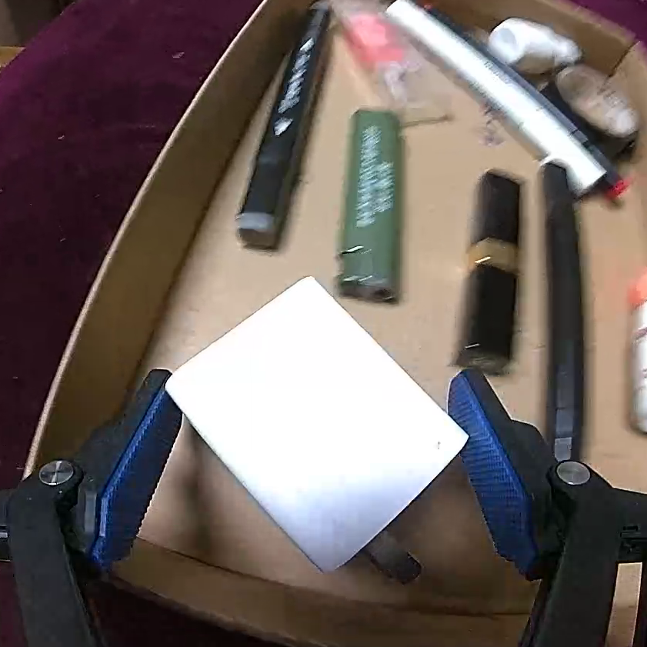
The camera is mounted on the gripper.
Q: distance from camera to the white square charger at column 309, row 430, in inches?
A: 4.0 inches
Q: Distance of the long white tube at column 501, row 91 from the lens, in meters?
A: 0.201 meters
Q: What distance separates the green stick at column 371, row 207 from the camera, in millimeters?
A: 158 millimeters
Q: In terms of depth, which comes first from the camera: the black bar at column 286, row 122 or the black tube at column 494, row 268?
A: The black tube
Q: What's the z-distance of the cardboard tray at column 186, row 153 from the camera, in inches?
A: 5.7 inches
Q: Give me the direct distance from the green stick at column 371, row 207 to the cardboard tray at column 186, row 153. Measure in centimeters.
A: 6.4 centimeters
